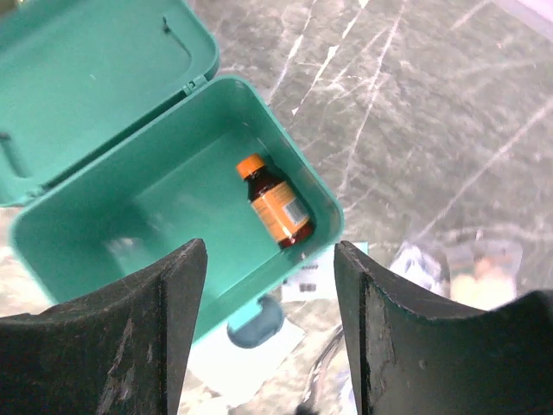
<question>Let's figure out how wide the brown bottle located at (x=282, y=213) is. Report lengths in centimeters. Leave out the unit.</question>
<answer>4.2</answer>
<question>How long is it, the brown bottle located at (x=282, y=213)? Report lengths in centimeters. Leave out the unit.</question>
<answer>9.9</answer>
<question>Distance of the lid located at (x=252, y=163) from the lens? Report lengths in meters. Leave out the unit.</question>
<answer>0.342</answer>
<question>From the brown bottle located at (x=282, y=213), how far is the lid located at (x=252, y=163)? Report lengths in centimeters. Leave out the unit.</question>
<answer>5.9</answer>
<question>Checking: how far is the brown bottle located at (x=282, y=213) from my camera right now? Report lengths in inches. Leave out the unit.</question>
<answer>13.2</answer>
